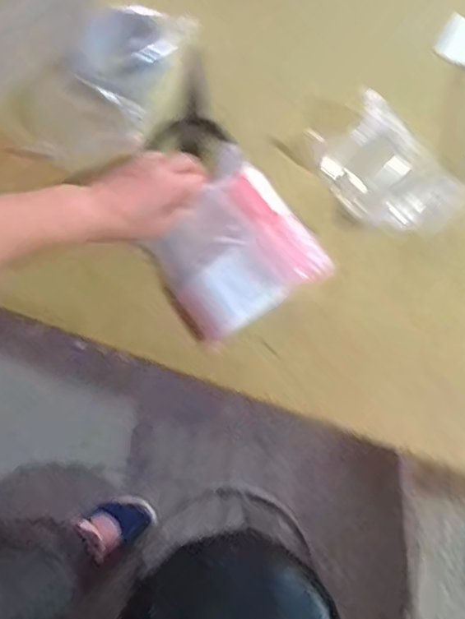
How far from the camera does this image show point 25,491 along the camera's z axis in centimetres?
133.1

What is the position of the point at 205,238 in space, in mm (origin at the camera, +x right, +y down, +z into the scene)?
(-29, -76, 627)

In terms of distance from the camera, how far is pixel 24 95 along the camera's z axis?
65.8 centimetres

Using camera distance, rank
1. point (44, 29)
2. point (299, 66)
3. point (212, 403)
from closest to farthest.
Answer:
point (44, 29) < point (299, 66) < point (212, 403)

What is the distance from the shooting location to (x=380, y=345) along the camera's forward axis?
64.7 centimetres

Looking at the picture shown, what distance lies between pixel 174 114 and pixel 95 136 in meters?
0.093

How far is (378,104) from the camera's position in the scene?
2.080ft

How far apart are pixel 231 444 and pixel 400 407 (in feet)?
2.433

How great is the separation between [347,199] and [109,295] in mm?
278

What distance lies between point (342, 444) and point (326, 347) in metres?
0.774

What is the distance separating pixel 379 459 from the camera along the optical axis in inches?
53.69

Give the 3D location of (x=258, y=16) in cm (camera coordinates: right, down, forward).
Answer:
(3.4, -38.6, 75.6)

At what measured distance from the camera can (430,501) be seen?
97.3 cm

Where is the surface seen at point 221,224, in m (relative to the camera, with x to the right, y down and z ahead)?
(-0.011, -0.092, 0.626)

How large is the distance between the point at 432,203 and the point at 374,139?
0.096 meters

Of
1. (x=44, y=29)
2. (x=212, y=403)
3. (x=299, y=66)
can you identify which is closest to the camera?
(x=44, y=29)

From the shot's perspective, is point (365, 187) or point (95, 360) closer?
point (365, 187)

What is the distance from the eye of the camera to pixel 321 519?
135.5cm

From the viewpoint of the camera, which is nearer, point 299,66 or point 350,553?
point 299,66

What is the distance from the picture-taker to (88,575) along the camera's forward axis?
1.223 meters

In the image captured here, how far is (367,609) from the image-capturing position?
1.312 m

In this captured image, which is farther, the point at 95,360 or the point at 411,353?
the point at 95,360

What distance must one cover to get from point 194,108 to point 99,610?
997 mm
